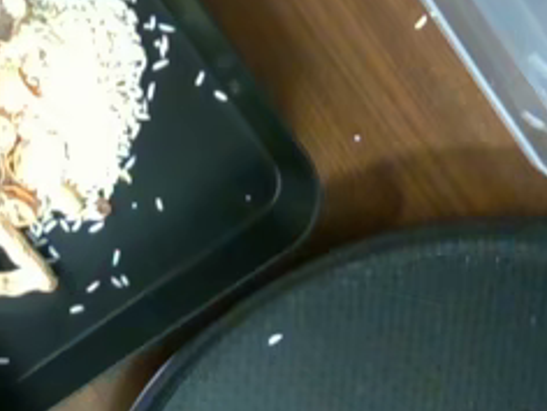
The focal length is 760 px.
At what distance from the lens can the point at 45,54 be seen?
0.312 metres

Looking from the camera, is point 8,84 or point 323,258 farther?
point 323,258

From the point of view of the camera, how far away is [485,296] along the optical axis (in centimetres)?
35.3

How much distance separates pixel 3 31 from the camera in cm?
30.8

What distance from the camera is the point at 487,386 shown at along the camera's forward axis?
0.360m

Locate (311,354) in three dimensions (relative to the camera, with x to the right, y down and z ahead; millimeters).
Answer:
(16, 66, 346)

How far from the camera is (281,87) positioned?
332mm

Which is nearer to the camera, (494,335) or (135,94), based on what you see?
(135,94)

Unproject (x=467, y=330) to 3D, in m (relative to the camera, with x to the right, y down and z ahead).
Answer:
(0.084, 0.056, 0.355)

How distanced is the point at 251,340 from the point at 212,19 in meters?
0.141

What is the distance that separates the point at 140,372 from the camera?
1.121ft

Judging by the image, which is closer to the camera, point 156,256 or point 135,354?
point 135,354

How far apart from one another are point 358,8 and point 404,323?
0.140 meters

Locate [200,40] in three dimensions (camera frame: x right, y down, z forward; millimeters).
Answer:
(-32, -70, 318)

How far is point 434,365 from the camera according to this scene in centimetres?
35.5

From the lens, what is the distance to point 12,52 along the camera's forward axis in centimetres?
30.9

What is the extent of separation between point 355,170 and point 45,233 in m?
0.140

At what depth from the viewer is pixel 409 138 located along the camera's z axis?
1.124ft

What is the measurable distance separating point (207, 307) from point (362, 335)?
0.070 m

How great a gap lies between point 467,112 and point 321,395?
14.1 cm

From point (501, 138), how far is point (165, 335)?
0.172 m
